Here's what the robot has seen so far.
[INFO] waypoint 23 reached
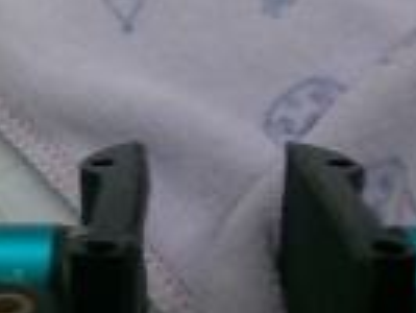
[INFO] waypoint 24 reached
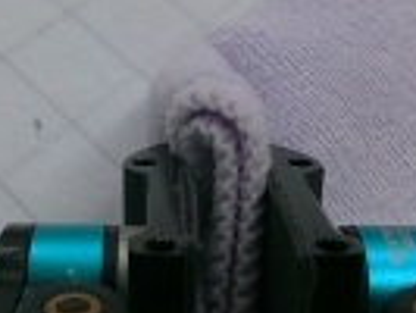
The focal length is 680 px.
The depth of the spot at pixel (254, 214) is 9.5 centimetres.
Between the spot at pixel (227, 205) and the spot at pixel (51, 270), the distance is 2.6 centimetres.
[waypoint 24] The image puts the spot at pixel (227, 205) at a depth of 9.4 centimetres.
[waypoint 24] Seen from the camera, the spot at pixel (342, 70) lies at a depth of 14.7 centimetres.
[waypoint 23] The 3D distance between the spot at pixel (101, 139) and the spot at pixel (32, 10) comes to 4.7 centimetres.
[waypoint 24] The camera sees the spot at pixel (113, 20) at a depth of 15.5 centimetres.
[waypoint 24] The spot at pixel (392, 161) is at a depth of 13.4 centimetres.
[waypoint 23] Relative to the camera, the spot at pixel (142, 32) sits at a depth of 15.3 centimetres.
